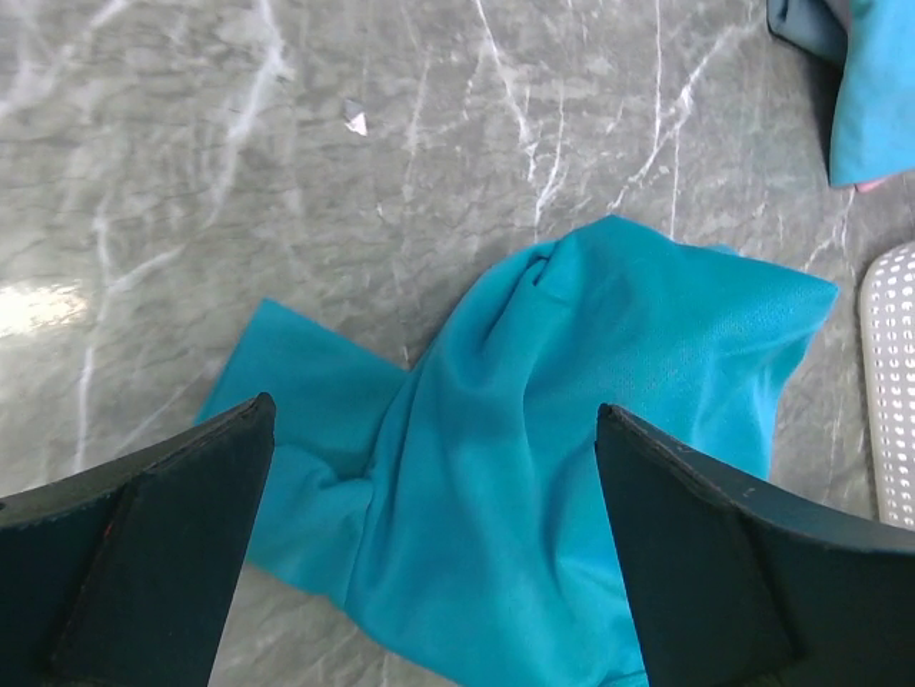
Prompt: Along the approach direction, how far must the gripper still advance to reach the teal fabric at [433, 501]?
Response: 0.016 metres

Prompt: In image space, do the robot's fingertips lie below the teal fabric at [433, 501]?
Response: no

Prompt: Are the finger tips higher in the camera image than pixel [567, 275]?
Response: no

